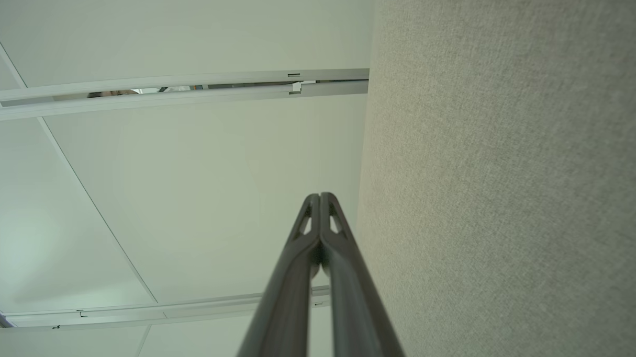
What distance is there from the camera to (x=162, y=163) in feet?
2.85

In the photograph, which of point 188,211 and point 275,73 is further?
point 188,211

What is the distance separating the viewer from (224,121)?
812 mm

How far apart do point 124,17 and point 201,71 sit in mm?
221

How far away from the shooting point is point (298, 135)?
864 mm

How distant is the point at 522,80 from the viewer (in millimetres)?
145

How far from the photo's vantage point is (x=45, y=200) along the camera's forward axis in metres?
0.88

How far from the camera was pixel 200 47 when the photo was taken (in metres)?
0.69

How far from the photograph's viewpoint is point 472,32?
0.583ft

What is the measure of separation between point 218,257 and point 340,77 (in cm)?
90.9

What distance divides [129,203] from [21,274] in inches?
26.76

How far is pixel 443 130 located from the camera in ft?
0.72

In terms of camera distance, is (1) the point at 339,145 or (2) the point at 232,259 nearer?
(1) the point at 339,145

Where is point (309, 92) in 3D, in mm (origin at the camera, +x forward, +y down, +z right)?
(791, -264, -27)

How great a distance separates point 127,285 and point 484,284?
147.1cm

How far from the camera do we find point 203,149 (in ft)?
2.81

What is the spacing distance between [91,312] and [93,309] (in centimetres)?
2.5

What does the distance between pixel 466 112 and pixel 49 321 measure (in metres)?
1.92

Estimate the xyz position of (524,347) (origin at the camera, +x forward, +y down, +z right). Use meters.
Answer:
(0.162, 0.109, 0.133)

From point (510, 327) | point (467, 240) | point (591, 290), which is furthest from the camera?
point (467, 240)

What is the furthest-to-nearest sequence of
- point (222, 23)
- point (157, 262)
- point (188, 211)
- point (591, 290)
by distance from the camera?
point (157, 262), point (188, 211), point (222, 23), point (591, 290)

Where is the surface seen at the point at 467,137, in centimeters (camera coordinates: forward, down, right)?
(19.2, -3.0, 11.0)

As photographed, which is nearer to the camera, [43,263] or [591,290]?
[591,290]
